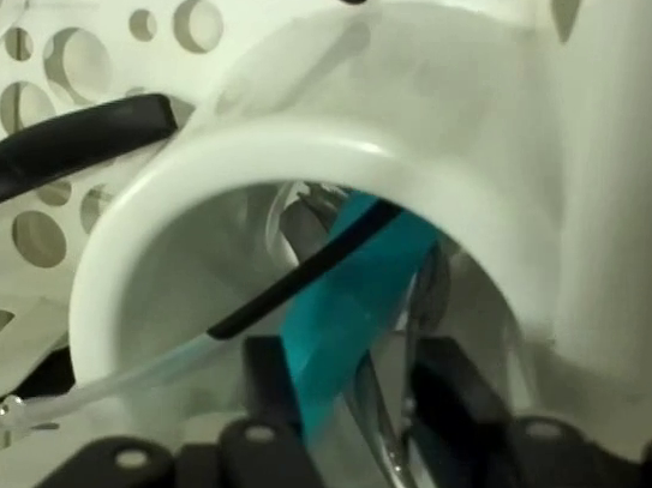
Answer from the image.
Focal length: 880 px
Estimate the camera's range to the white cutlery holder at (299,139). Reply in plain English. The white cutlery holder at (299,139) appears at a camera distance of 6.7 inches.
closest to cam between pixel (578,194) and pixel (310,410)? Reply in plain English. Looking at pixel (578,194) and pixel (310,410), what sits nearer the lens is pixel (578,194).
Along the viewing direction, how far away is pixel (198,315)? Reply in plain English. In this image, the depth of pixel (198,315) is roughly 8.9 inches.
The turquoise utensil at (339,331) vs pixel (21,215), which is nearer the lens? Reply in plain English. Between the turquoise utensil at (339,331) and pixel (21,215), the lens is nearest to the turquoise utensil at (339,331).
What is the Euclidean distance between the white cutlery holder at (299,139) and the turquoise utensil at (339,331)? Reply in plain English. A string stretched from the white cutlery holder at (299,139) to the turquoise utensil at (339,331) would measure 2.2 inches.
